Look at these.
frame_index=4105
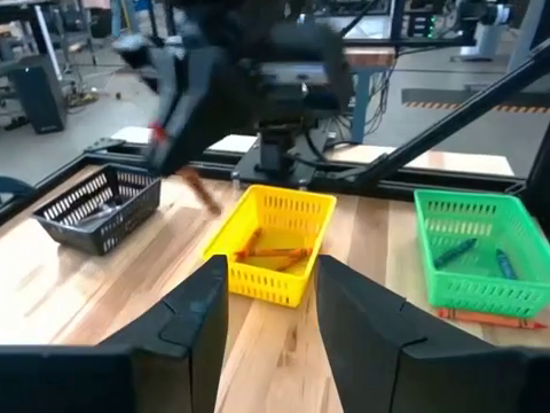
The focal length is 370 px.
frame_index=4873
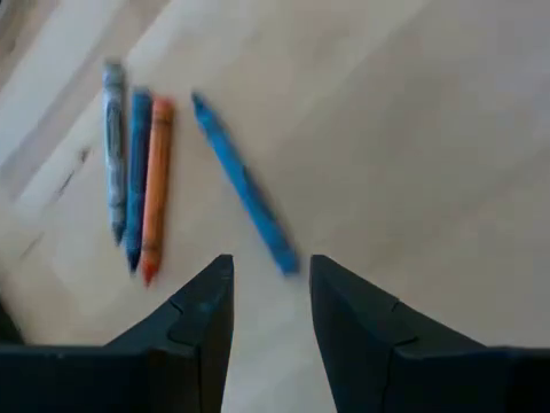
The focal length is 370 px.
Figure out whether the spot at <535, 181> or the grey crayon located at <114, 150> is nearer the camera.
spot at <535, 181>

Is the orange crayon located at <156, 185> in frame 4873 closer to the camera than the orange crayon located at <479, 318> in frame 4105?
Yes.

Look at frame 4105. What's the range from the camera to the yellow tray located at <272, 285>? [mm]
369

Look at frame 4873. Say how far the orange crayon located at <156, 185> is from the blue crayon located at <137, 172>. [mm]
12

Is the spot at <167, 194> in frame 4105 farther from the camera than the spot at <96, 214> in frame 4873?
Yes.

